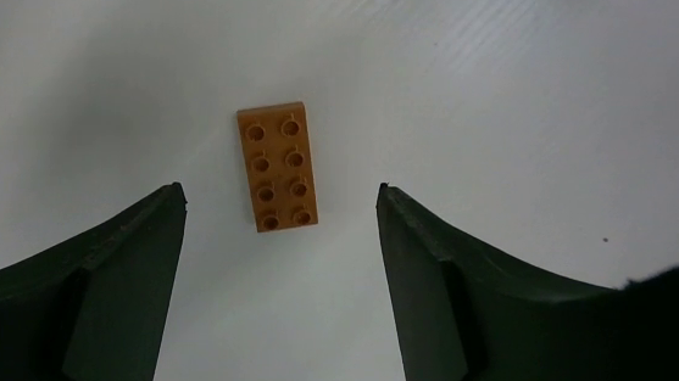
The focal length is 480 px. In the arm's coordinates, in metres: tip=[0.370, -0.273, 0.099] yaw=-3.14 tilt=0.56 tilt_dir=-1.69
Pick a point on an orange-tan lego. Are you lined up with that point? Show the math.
Orange-tan lego: pixel (273, 132)
Going straight down, the gripper lands at: (272, 125)
Offset right in the image ≈ 0.001 m
Offset up in the image ≈ -0.003 m
Image right, in the arm's axes = (cos(yaw), sin(yaw)) = (cos(-3.14), sin(-3.14)) = (-1.000, -0.002)
Image up, in the arm's axes = (-sin(yaw), cos(yaw)) = (0.002, -1.000)
Move = offset right · image right + offset up · image up = 0.001 · (-1.000, -0.002) + (-0.003) · (0.002, -1.000) = (-0.001, 0.003) m
Goal = tip + move = (0.370, -0.273) + (-0.001, 0.003) = (0.369, -0.270) m
Distance to move = √((-0.001)² + 0.003²) = 0.003 m
Lined up (within 0.02 m)? 0.003 < 0.02, so yes
